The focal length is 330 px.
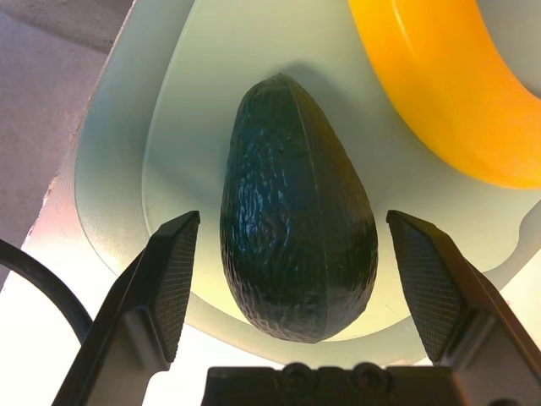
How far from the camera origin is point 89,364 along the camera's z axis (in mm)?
66

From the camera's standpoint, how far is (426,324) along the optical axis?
0.096 metres

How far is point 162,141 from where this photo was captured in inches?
5.95

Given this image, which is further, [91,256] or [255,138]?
[91,256]

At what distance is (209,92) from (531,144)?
0.425 feet

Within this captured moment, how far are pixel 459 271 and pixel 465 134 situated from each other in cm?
6.5

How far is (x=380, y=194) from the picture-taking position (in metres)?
0.158

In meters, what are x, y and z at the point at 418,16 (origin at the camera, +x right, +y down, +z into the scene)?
(0.052, -0.063, 0.111)

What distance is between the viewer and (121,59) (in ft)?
0.466

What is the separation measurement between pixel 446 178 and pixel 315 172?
0.082m

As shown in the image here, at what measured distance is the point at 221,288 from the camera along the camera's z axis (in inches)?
6.99

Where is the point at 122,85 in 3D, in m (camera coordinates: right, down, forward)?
(-0.063, -0.052, 0.145)

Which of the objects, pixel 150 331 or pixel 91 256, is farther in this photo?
pixel 91 256

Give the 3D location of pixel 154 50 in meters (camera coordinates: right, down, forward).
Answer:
(-0.047, -0.064, 0.139)

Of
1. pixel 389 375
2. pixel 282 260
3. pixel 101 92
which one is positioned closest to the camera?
pixel 389 375

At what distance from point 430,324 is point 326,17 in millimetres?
118

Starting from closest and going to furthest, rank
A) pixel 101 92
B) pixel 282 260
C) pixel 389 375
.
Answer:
pixel 389 375
pixel 282 260
pixel 101 92

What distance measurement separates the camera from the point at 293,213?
10.7 cm

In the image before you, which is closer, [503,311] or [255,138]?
[503,311]

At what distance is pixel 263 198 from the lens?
111 millimetres

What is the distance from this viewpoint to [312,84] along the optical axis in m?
0.142

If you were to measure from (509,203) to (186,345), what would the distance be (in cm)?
18.6
